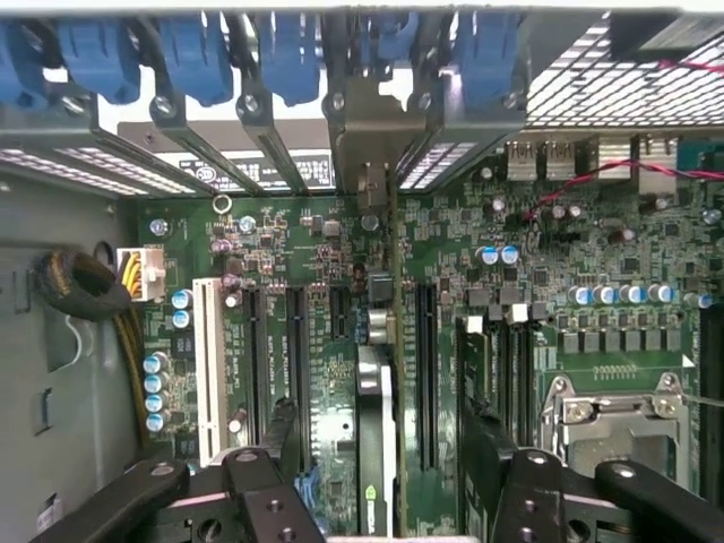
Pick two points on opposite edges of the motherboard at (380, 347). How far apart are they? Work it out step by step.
True size ≈ 27.2 cm
Edge pixels: (144, 365), (701, 323)
Size in the image = √((701 - 144)² + (365 - 323)²) = 559 px
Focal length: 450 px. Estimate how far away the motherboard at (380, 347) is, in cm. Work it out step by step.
Distance = focal length · true size / size in the image = 450 · 27.2 / 559 = 21.9 cm
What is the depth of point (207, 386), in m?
0.203
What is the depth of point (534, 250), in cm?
21.7
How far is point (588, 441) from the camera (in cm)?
21.9
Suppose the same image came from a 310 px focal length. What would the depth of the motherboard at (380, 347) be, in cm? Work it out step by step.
Distance = focal length · true size / size in the image = 310 · 27.2 / 559 = 15.1 cm
